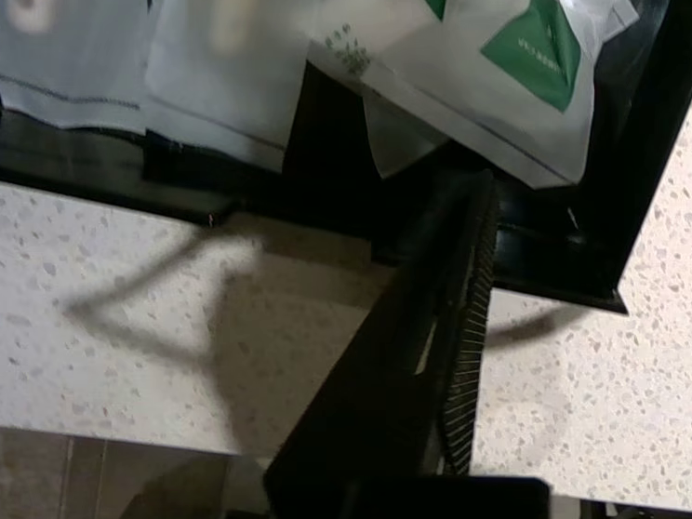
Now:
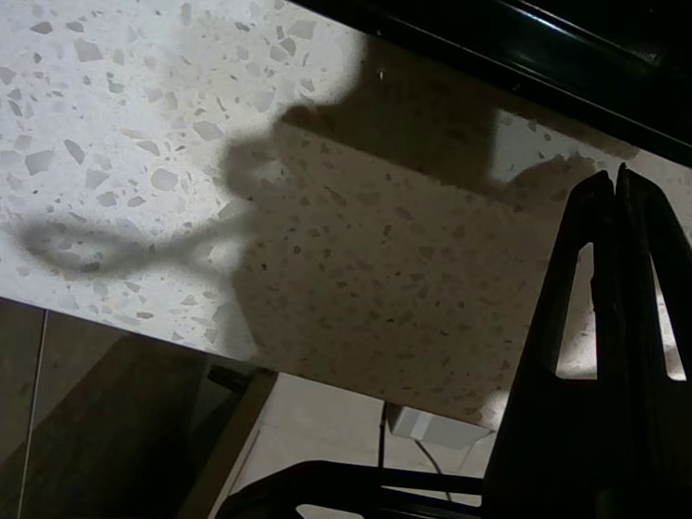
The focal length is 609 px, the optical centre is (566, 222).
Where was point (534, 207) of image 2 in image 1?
[524, 334]
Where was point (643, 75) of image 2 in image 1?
[575, 253]
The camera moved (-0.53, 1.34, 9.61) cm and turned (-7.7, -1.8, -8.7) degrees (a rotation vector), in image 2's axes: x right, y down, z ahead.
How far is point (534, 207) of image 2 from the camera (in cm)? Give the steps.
Match in image 1: (524, 334)
Lens distortion: small
Without the rotation = (524, 334) rotated by (7.7, 1.8, 8.7) degrees = (534, 245)
Parallax in y = 245 - 207 = 38 px
Pixels from centre = 245 - 222 = 23 px
Depth = (focal length * move down - pixels from centre * move ahead) / parallax = (609 * 1.34 - 23 * 9.61) / 38 = (816.06 - 221.03) / 38 = 595.03 / 38 = 15.7 cm
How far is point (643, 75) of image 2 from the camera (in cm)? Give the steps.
Match in image 1: (575, 253)
Lens distortion: small
Without the rotation = (575, 253) rotated by (7.7, 1.8, 8.7) degrees = (596, 174)
Parallax in y = 174 - 75 = 99 px
Pixels from centre = 174 - 222 = -48 px
Depth = (focal length * move down - pixels from centre * move ahead) / parallax = (609 * 1.34 - (-48) * 9.61) / 99 = (816.06 - (-461.28)) / 99 = 1277.34 / 99 = 12.9 cm
